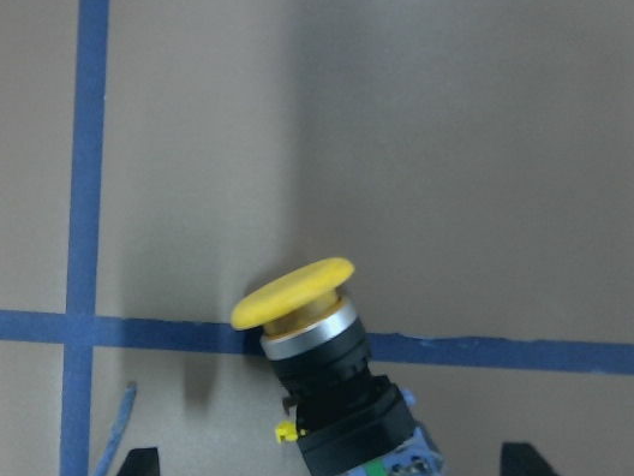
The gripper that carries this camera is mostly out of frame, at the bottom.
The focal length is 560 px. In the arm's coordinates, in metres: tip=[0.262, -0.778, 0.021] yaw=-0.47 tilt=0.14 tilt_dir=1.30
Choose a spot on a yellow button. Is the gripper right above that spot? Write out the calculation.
Yellow button: pixel (317, 279)
Where the gripper would land: (324, 458)
Gap right in the picture ≈ -0.002 m
Gap up in the picture ≈ 0.052 m
Picture right, in the arm's axes = (cos(yaw), sin(yaw)) = (cos(-0.47), sin(-0.47)) = (0.892, -0.453)
Picture up, in the arm's axes = (-sin(yaw), cos(yaw)) = (0.453, 0.892)
Move = gap right · picture right + gap up · picture up = -0.002 · (0.892, -0.453) + 0.052 · (0.453, 0.892) = (0.022, 0.047) m
New position = tip + move = (0.262, -0.778) + (0.022, 0.047) = (0.284, -0.731) m
Distance to move = √(0.022² + 0.047²) = 0.052 m
Lined up (within 0.02 m)? 0.052 ≥ 0.02, so no
